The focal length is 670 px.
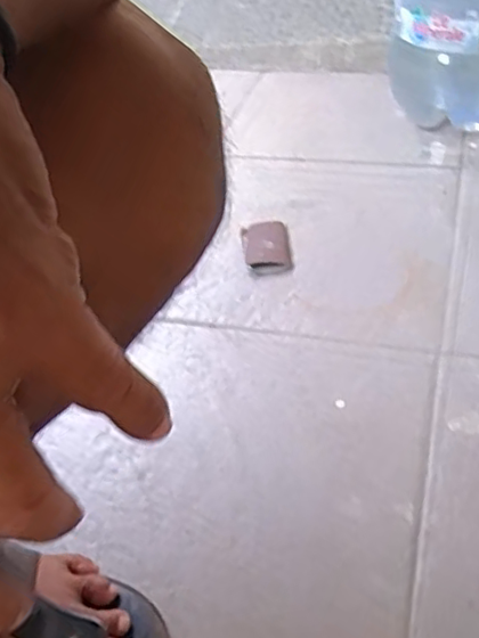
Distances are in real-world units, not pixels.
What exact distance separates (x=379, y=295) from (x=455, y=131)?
0.416 meters

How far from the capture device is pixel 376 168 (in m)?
0.980

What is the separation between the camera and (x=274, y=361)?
70.9cm

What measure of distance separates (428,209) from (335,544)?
1.693 feet

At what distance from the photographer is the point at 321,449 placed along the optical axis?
0.612 meters

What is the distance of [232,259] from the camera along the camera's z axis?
0.832 meters

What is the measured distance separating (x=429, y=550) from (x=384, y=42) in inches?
38.33

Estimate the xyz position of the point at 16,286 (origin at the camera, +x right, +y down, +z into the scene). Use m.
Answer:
(-0.048, -0.007, 0.145)

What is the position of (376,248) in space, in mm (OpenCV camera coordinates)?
(173, -88, 832)

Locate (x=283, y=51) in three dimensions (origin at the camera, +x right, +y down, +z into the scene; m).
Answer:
(0.086, -0.522, 1.294)

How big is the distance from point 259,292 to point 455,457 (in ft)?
0.994

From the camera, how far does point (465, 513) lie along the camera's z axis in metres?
0.558

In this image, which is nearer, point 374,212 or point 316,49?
point 374,212

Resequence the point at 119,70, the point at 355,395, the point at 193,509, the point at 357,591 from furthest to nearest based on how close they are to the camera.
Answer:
the point at 355,395
the point at 193,509
the point at 357,591
the point at 119,70

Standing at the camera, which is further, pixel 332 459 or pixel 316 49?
pixel 316 49

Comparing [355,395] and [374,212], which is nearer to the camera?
[355,395]

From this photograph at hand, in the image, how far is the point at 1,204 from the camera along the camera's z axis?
14.6 centimetres

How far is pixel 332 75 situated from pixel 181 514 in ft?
2.987

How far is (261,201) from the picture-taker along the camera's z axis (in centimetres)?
95.3

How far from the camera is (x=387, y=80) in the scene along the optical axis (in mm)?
1154

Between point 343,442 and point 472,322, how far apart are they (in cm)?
22.6

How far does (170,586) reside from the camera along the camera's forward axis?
53.2cm

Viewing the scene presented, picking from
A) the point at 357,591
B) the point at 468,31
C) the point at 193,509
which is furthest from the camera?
the point at 468,31
